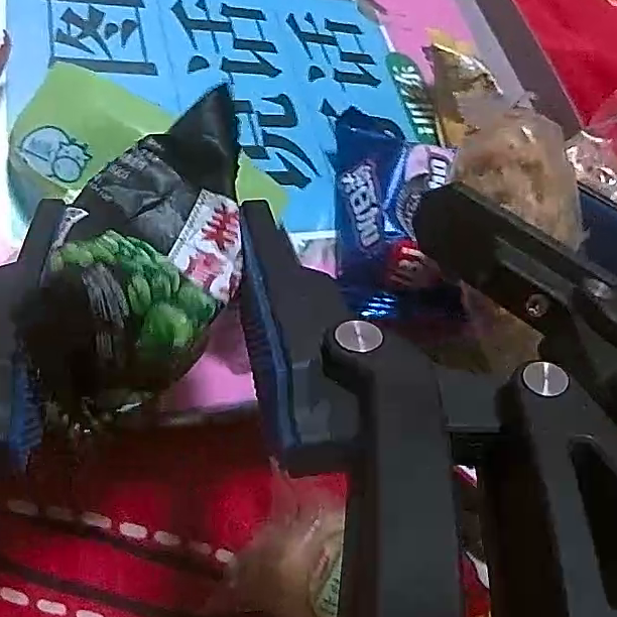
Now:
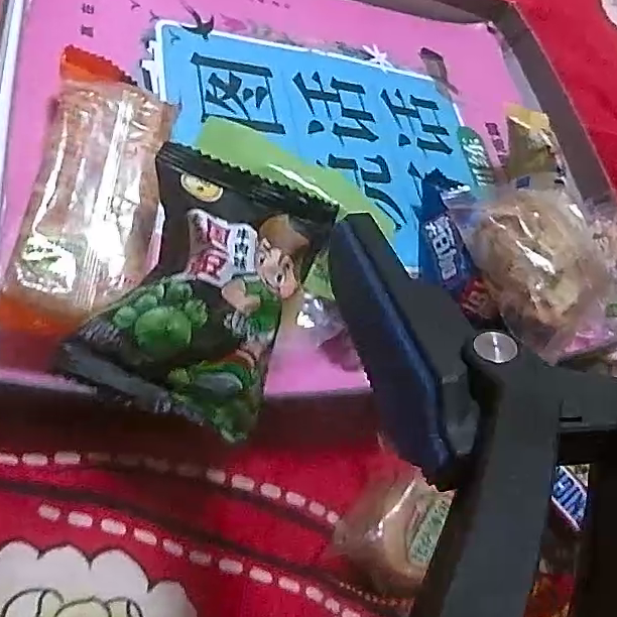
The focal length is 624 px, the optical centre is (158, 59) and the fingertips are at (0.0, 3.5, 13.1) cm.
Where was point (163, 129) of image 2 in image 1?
out of view
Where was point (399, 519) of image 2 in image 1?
[302, 567]
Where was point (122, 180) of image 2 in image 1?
out of view
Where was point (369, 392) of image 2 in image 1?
[256, 401]
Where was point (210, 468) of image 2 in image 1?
[58, 504]
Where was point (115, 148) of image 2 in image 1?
out of view
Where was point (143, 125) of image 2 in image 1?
out of view
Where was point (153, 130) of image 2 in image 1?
out of view
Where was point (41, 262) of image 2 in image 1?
out of view
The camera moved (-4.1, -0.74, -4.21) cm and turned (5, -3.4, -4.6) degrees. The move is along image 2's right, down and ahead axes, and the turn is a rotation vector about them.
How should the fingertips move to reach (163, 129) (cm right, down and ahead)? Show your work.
Same point in image 1: out of view, so can't triangulate
Depth by eye ~ 19.8 cm
Right of the camera = (x - centre x) * depth / focal length = (163 - 158) * 19.8 / 624 = 0.2 cm
Down from the camera = (y - centre y) * depth / focal length = (129 - 59) * 19.8 / 624 = 2.2 cm
Offset = (right, down, depth) - fingertips = (0.2, 2.2, 19.8) - (0.0, 3.5, 13.1) = (0.2, -1.3, 6.7) cm
If I closed now, would that point be between the fingertips? no
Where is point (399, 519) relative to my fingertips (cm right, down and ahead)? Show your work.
Same point in image 1: (302, 567)
Lens distortion: significant, but it mostly cancels in the depth
With the camera's turn undone = (302, 567) rotated by (-5, 3.4, 4.6) degrees = (307, 686)
Disparity in y = 686 - 519 = 167 px
Pixels from centre = 686 - 59 = 627 px
Depth = (focal length * move down - pixels from centre * move ahead) / disparity = (624 * (-0.74) - 627 * (-4.21)) / 167 = (-461.76 - (-2639.67)) / 167 = 2177.91 / 167 = 13.0 cm
Right of the camera ~ 6.7 cm
Down from the camera ~ 12.9 cm
Offset = (right, down, depth) - fingertips = (6.7, 12.9, 13.0) - (0.0, 3.5, 13.1) = (6.7, 9.4, -0.1) cm
If I closed now, would that point be between the fingertips? no
